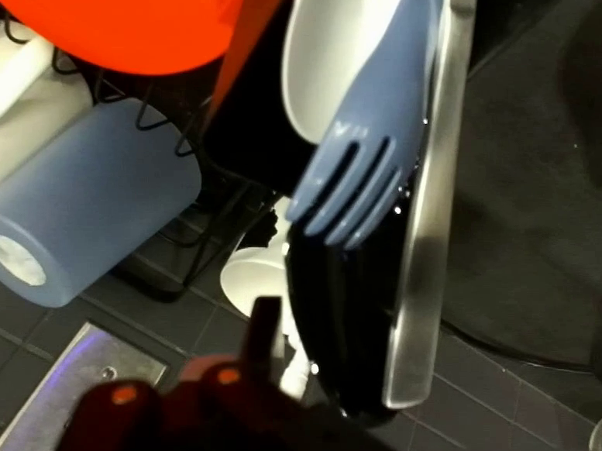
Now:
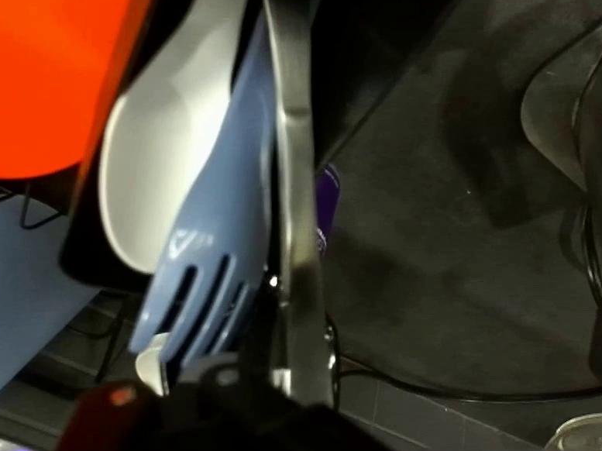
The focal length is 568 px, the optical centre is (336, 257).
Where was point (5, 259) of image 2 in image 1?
[118, 156]
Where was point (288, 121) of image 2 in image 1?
[453, 18]
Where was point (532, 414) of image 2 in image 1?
[592, 387]
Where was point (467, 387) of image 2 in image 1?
[530, 350]
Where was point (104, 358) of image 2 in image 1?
[191, 266]
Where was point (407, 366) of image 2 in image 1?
[472, 320]
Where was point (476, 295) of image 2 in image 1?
[560, 256]
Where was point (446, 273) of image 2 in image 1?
[533, 229]
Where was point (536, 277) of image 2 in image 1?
out of view
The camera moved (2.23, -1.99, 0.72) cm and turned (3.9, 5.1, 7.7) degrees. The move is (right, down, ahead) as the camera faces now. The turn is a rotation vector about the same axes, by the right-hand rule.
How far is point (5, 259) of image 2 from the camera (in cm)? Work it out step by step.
Match in image 1: (118, 156)
Lens distortion: small
With the camera's turn undone = (118, 156) rotated by (-3.9, -5.1, -7.7) degrees = (50, 227)
Disparity in x = 50 - 5 = 45 px
Pixels from centre = 50 - 336 = -286 px
Depth = (focal length · move right - pixels from centre · move ahead) / disparity = (568 · 2.23 - (-286) · 0.72) / 45 = (1266.64 - (-205.92)) / 45 = 1472.56 / 45 = 32.7 cm
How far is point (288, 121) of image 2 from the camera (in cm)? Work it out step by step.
Match in image 1: (453, 18)
Lens distortion: small
With the camera's turn undone = (453, 18) rotated by (-3.9, -5.1, -7.7) degrees = (370, 55)
Disparity in x = 370 - 288 = 82 px
Pixels from centre = 370 - 336 = 34 px
Depth = (focal length · move right - pixels from centre · move ahead) / disparity = (568 · 2.23 - 34 · 0.72) / 82 = (1266.64 - 24.48) / 82 = 1242.16 / 82 = 15.1 cm
